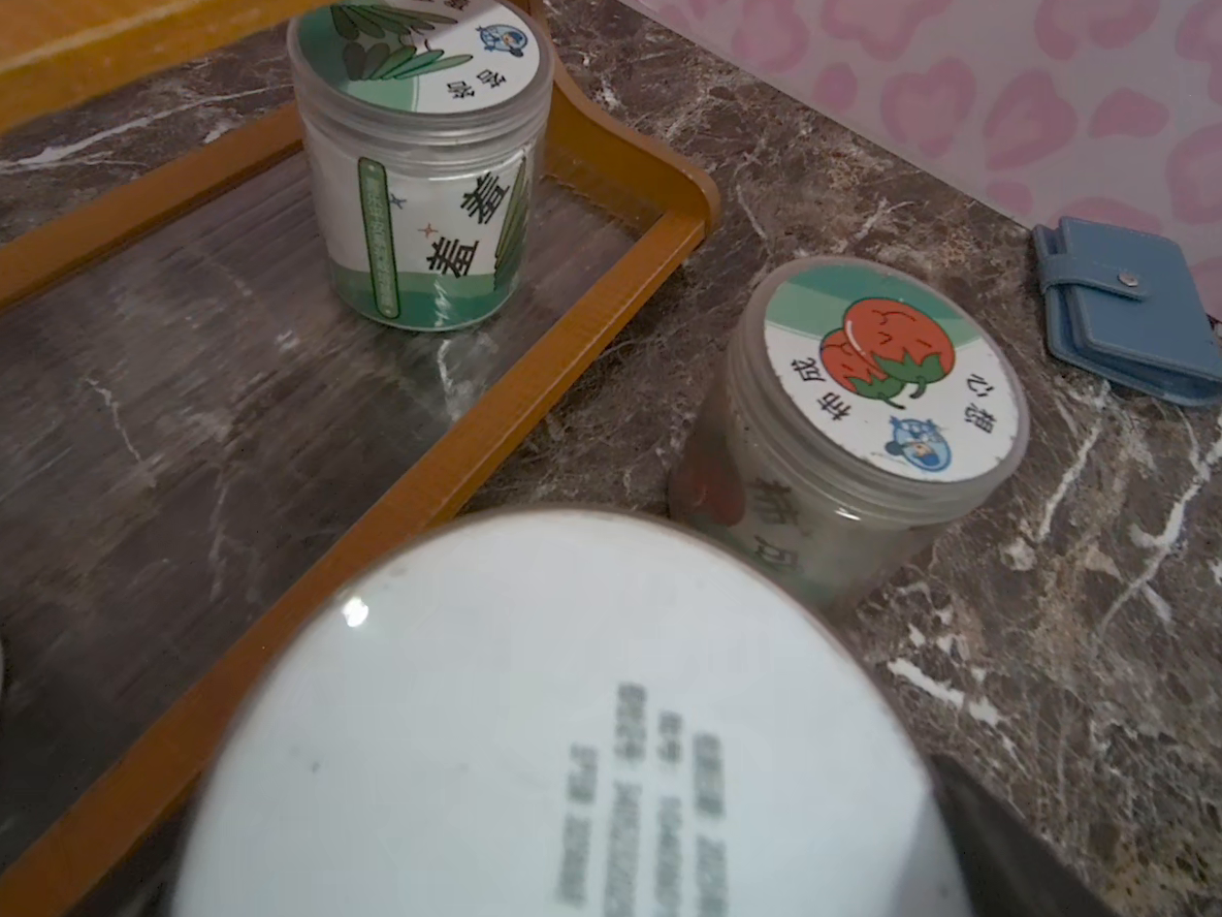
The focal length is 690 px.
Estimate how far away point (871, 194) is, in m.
0.407
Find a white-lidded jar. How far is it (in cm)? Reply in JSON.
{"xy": [419, 61], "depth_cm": 21.1}
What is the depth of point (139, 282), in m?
0.273
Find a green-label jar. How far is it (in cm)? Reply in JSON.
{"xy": [860, 432], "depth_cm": 18.3}
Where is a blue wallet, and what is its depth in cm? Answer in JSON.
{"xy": [1128, 319], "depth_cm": 34.9}
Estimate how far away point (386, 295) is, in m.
0.250
